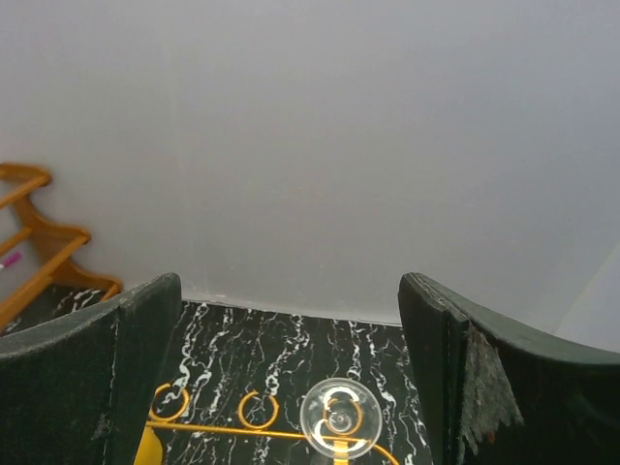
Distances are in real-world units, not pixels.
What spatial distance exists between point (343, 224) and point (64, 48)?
0.554 meters

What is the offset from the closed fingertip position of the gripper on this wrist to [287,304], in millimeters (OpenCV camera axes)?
(-45, 139, 718)

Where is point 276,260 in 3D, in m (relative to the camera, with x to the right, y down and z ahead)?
(-0.072, 0.051, 0.808)

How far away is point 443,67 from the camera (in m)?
0.569

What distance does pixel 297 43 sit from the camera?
57.0 centimetres

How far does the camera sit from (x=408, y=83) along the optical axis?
1.929ft

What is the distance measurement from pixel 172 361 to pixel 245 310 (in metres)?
0.186

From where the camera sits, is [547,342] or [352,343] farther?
[352,343]

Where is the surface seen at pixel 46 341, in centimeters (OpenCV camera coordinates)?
(-5.4, 2.1, 7.7)

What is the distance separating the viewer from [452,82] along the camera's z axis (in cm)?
58.0

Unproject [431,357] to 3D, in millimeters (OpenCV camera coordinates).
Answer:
(36, 37, 114)

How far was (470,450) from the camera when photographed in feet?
0.297

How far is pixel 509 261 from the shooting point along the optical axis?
29.74 inches

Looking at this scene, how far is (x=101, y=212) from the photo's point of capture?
0.779m

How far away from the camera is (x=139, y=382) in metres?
0.110

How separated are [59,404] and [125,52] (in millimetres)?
666

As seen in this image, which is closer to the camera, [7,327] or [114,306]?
[114,306]

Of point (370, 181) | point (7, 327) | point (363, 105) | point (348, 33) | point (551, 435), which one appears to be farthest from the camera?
point (7, 327)

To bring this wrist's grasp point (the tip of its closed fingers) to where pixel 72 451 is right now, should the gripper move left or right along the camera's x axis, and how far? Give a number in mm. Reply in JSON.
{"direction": "left", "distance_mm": 42}

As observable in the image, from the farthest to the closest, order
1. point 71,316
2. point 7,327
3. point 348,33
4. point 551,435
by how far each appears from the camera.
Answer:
point 7,327, point 348,33, point 71,316, point 551,435

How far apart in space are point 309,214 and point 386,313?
300mm

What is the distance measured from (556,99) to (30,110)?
2.882ft

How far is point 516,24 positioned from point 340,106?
0.270m

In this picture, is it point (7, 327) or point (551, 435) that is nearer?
point (551, 435)

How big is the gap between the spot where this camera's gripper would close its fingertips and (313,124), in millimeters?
531

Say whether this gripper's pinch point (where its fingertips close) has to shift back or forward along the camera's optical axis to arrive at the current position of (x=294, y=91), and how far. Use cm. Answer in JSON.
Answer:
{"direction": "forward", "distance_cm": 46.2}

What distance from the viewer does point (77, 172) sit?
733 millimetres
